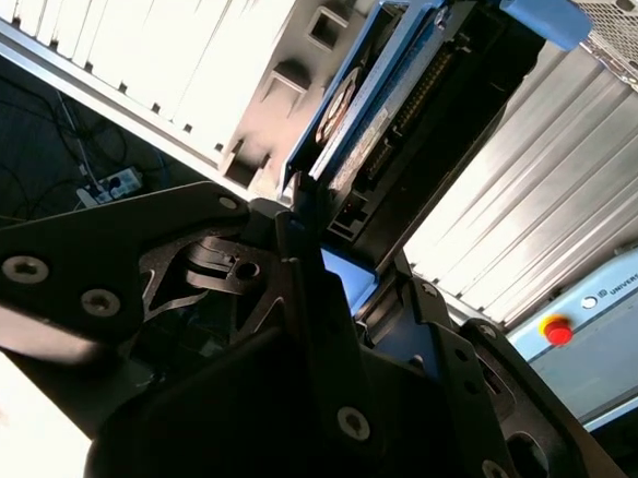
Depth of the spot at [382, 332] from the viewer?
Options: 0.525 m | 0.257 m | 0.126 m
0.126 m
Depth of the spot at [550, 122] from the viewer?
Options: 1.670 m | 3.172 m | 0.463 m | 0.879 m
0.463 m
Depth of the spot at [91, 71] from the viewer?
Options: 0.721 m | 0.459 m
0.459 m
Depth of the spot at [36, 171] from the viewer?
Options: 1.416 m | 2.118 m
1.416 m
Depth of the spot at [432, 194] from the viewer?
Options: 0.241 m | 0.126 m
0.126 m
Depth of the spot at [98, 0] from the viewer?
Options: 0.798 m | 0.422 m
0.422 m
